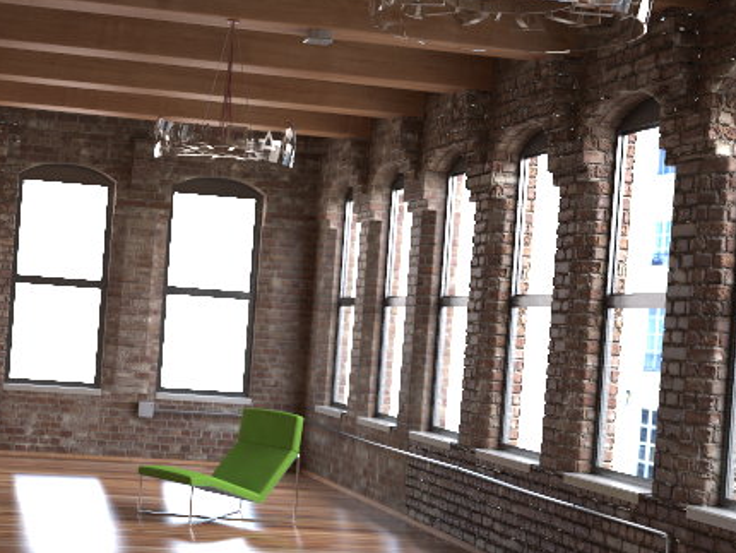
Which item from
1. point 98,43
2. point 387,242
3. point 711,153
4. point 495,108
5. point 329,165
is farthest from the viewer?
point 329,165

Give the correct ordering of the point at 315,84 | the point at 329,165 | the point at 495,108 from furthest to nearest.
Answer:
the point at 329,165 > the point at 315,84 > the point at 495,108

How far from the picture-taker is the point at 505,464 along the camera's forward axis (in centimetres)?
979

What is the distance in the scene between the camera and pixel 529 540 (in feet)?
30.6

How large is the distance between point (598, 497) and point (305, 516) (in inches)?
136

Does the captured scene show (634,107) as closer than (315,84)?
Yes

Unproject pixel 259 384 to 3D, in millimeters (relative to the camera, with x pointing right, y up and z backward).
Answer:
(-1080, -1072, -15001)

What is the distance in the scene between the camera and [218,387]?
1501cm

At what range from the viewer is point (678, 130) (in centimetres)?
788

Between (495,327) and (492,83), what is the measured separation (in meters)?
1.67

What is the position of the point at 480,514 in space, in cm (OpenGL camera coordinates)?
(74, -159, -1017)

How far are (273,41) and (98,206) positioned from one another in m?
5.12

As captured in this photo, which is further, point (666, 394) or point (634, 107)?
point (634, 107)

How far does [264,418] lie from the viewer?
11136mm

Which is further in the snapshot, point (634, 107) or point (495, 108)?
point (495, 108)

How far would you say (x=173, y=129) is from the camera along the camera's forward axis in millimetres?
8284

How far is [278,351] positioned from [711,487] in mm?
7919

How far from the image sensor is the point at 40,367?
1453 centimetres

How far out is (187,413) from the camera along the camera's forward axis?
14.8 m

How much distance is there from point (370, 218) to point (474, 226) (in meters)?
2.68

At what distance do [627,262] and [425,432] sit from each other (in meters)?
3.29

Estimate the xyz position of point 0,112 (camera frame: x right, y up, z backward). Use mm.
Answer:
(-3494, 1568, -14261)

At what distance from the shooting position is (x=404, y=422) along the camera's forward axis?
11.9 meters
